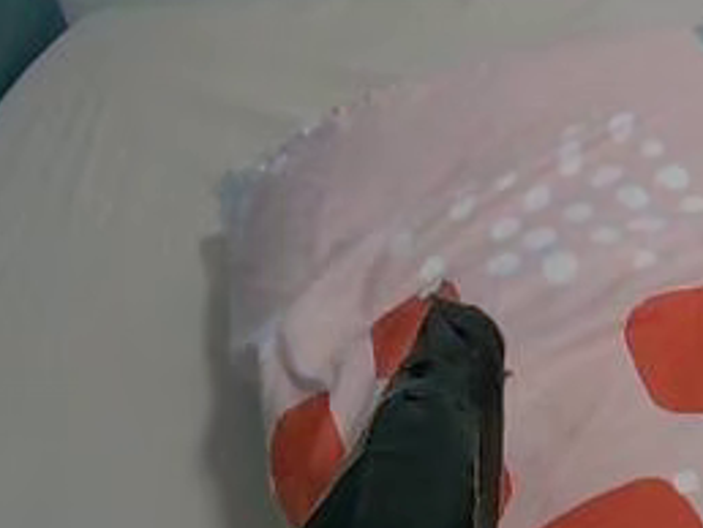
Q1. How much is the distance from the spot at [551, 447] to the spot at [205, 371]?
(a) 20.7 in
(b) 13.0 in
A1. b

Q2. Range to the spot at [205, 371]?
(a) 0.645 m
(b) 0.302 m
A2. a

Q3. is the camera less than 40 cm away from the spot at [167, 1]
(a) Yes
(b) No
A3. b

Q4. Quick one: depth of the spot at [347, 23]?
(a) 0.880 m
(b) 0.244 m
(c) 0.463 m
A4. a

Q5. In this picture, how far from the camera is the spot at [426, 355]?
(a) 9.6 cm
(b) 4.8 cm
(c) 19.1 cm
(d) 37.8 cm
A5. a

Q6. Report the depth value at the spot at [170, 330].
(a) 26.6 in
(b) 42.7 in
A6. a

